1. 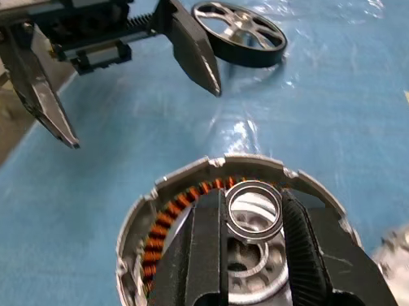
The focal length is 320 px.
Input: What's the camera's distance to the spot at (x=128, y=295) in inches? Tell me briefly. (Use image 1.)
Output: The spot at (x=128, y=295) sits about 4.5 inches away.
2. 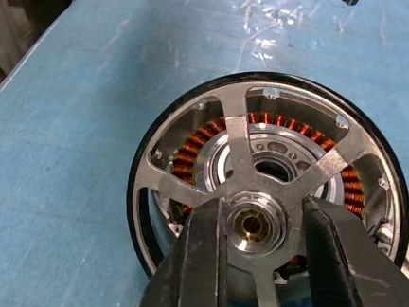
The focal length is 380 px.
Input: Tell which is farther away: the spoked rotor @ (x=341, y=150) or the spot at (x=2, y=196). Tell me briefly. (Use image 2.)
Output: The spot at (x=2, y=196) is further.
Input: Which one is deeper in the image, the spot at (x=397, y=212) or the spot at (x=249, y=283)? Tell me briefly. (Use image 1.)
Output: It's the spot at (x=397, y=212).
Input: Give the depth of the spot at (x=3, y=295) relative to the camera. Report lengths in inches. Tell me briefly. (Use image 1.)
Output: It's about 5.9 inches away.
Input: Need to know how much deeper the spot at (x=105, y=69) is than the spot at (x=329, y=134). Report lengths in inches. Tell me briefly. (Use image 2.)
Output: 4.7 inches more distance.
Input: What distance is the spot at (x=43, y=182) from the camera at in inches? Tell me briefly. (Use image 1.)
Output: I'd say 7.7 inches.
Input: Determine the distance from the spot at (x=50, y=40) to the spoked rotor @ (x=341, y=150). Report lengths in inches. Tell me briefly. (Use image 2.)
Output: Roughly 8.5 inches in a straight line.
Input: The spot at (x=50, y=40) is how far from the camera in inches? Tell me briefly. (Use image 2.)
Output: Around 9.9 inches.
